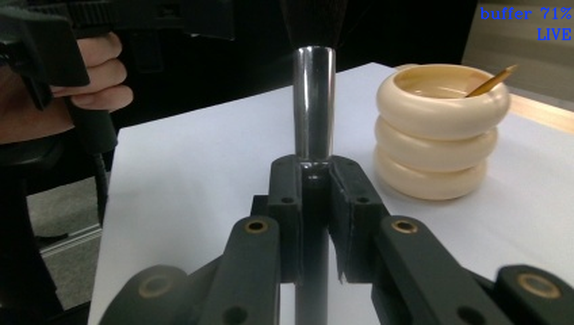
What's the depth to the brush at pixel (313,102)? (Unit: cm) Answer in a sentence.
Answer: The brush at pixel (313,102) is at a depth of 8.1 cm.
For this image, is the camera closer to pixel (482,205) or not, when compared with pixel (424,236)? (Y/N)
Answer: N
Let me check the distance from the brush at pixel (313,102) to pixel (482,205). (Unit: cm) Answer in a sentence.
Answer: From the brush at pixel (313,102) to pixel (482,205) it is 24.5 cm.
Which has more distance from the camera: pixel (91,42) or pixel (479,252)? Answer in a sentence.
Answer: Given pixel (479,252) and pixel (91,42), the farther one from the lens is pixel (479,252).
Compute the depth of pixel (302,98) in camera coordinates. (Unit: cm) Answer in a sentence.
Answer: From the viewpoint of this photo, pixel (302,98) is 8.2 cm away.
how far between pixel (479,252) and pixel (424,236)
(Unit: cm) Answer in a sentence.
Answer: Between pixel (479,252) and pixel (424,236), the distance is 19.9 cm.
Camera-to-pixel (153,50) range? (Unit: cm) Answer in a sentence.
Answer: The camera depth at pixel (153,50) is 19.2 cm.
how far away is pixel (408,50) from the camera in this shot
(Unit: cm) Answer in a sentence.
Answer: The estimated depth of pixel (408,50) from the camera is 109.9 cm.
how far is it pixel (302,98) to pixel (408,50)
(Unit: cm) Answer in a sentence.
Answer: Pixel (408,50) lies at a distance from pixel (302,98) of about 118.2 cm.
